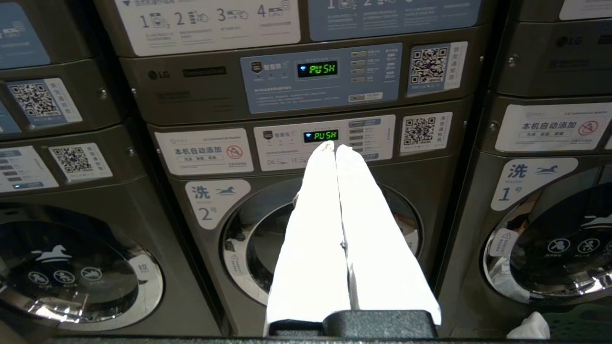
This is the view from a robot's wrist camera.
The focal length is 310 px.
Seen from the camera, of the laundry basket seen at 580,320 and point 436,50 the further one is the laundry basket seen at 580,320.
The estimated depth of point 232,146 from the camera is 0.649 m.
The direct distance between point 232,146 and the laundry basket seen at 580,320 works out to 1.148 m.
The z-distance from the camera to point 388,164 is 0.698 m.
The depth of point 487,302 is 1.003 m.
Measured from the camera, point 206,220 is 0.777 m away.
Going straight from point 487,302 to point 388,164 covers 0.657 m.
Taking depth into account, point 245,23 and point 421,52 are 0.309 m apart.
